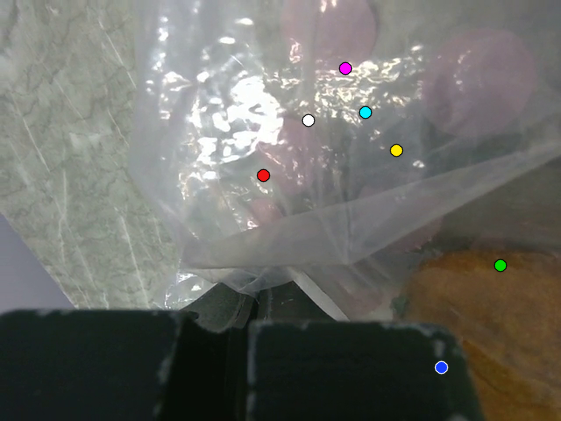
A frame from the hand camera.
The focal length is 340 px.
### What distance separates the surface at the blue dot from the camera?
3.1 cm.

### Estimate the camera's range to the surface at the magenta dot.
10.2 cm.

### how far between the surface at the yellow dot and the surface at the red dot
5.0 cm.

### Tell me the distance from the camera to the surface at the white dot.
11.5 cm.

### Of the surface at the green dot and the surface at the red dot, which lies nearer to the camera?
The surface at the green dot.

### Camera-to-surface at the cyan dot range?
10.6 cm.

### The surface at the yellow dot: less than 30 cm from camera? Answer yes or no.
Yes.

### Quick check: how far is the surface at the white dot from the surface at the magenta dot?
2.0 cm.

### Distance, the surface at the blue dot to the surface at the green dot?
9.3 cm.

